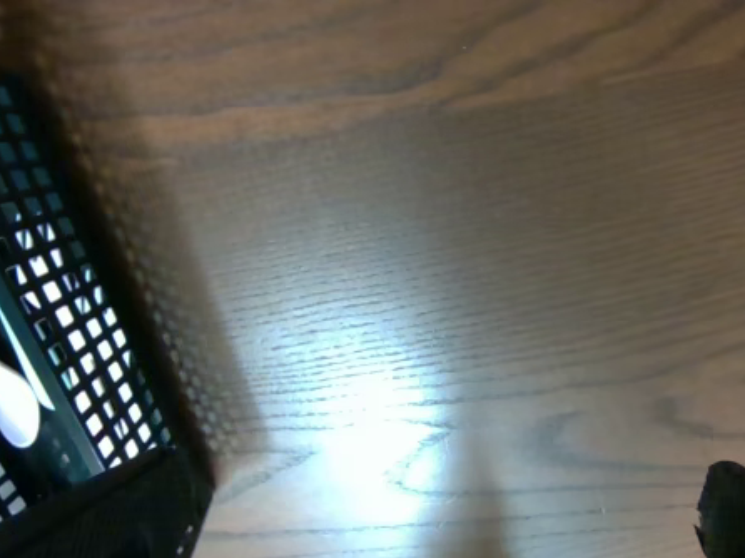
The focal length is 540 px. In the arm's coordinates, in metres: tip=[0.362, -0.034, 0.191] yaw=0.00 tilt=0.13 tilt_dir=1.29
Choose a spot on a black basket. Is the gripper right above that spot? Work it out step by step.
Black basket: pixel (47, 286)
Spot straight below the gripper: (430, 249)
Gap right in the picture: about -0.169 m
Gap up in the picture: about -0.004 m
Picture right, in the arm's axes = (cos(yaw), sin(yaw)) = (cos(0.00), sin(0.00)) = (1.000, 0.000)
Picture up, in the arm's axes = (-sin(yaw), cos(yaw)) = (0.000, 1.000)
Move = gap right * picture right + gap up * picture up = -0.169 * (1.000, 0.000) + (-0.004) * (0.000, 1.000) = (-0.169, -0.004) m
New position = tip + move = (0.362, -0.034) + (-0.169, -0.004) = (0.193, -0.038) m
Length of the move = sqrt((-0.169)^2 + (-0.004)^2) = 0.169 m
Lined up (within 0.02 m)? 0.169 >= 0.02, so no
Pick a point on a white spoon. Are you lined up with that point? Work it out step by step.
White spoon: pixel (5, 393)
Spot straight below the gripper: (430, 249)
Gap right in the picture: about -0.239 m
Gap up in the picture: about -0.080 m
Picture right, in the arm's axes = (cos(yaw), sin(yaw)) = (cos(0.00), sin(0.00)) = (1.000, 0.000)
Picture up, in the arm's axes = (-sin(yaw), cos(yaw)) = (0.000, 1.000)
Move = gap right * picture right + gap up * picture up = -0.239 * (1.000, 0.000) + (-0.080) * (0.000, 1.000) = (-0.239, -0.080) m
New position = tip + move = (0.362, -0.034) + (-0.239, -0.080) = (0.123, -0.114) m
Length of the move = sqrt((-0.239)^2 + (-0.080)^2) = 0.252 m
Lined up (within 0.02 m)? 0.252 >= 0.02, so no
